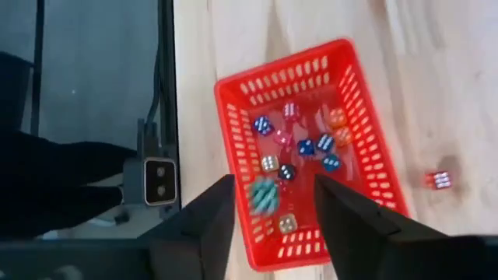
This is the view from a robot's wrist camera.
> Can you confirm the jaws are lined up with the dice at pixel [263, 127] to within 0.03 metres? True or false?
True.
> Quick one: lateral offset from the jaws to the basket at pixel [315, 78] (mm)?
Right 44 millimetres.
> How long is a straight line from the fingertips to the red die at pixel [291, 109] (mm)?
134 millimetres.
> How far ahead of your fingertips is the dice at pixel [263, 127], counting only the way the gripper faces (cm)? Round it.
13 centimetres.
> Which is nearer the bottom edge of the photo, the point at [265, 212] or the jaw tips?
The point at [265, 212].
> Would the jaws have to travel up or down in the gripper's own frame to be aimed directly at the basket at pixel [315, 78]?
Up.
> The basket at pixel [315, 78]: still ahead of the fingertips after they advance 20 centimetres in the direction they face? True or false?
False.
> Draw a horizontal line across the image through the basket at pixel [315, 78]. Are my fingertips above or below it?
Below.
